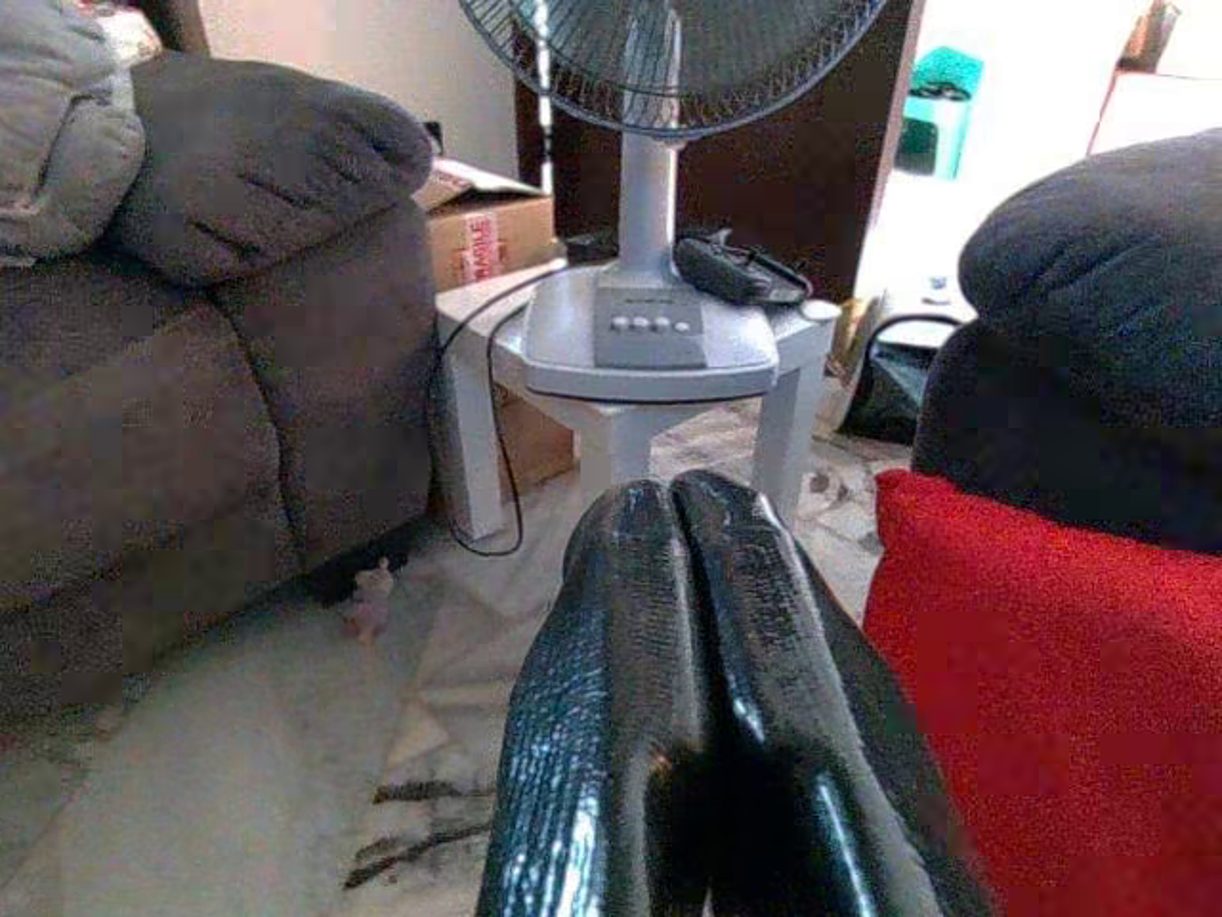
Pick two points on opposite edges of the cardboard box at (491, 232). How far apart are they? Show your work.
True size ≈ 13.0 cm
Endpoints: (476, 168), (501, 272)
Size in the image = √((501 − 476)² + (272 − 168)²) = 107 px
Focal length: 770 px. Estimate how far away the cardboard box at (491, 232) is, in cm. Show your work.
Distance = focal length × true size / size in the image = 770 × 13.0 / 107 = 93.6 cm
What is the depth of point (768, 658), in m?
0.060
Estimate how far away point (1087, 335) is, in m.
0.424
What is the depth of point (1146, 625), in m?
0.360
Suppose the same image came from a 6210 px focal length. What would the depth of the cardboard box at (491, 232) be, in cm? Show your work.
Distance = focal length × true size / size in the image = 6210 × 13.0 / 107 = 754.5 cm
